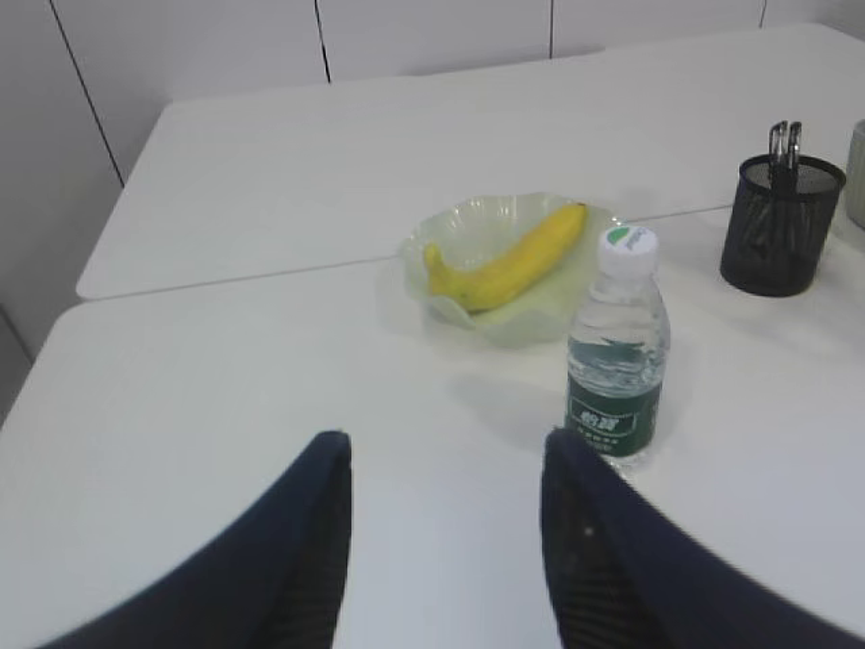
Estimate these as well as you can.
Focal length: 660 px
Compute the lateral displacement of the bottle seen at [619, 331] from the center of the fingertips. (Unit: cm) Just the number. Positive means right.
+10.2
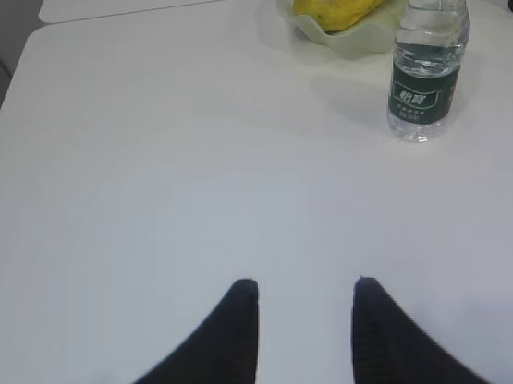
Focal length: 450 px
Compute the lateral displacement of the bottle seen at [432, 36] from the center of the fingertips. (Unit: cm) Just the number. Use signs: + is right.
+10.4
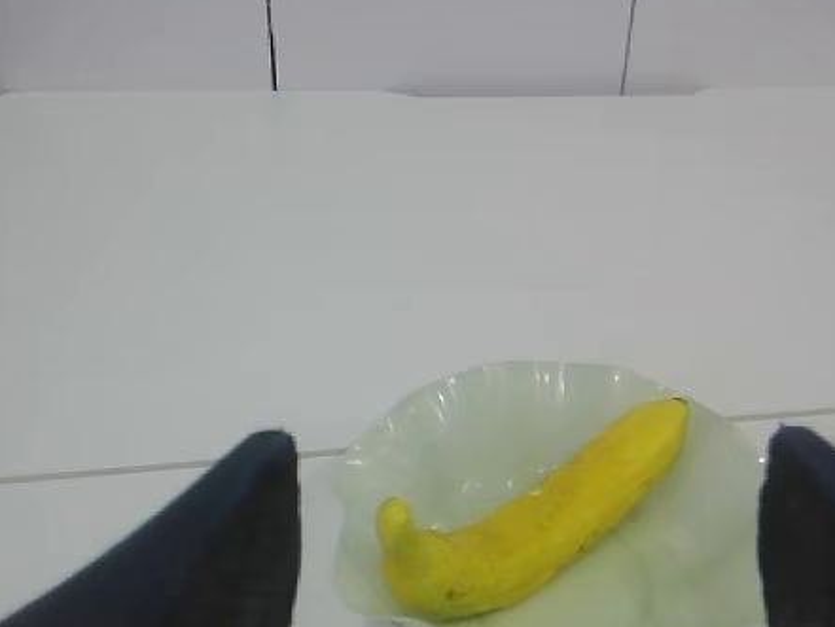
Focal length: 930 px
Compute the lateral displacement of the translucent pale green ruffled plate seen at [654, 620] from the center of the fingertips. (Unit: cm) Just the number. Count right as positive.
+6.2
